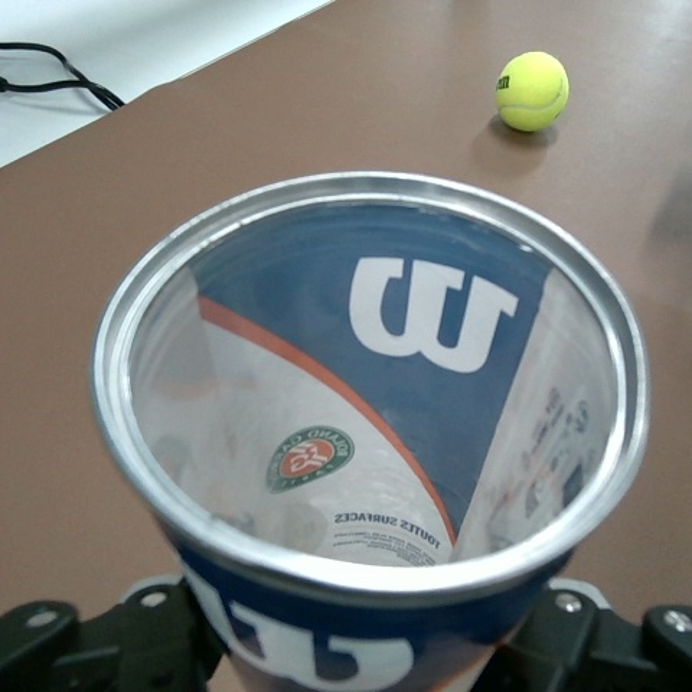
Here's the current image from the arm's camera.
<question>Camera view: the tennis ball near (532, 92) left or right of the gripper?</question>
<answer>Right</answer>
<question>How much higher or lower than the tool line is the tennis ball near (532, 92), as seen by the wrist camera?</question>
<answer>Up 0.26 m</answer>
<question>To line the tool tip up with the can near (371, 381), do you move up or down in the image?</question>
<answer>Up</answer>
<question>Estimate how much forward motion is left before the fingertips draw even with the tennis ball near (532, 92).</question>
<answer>0.34 m</answer>
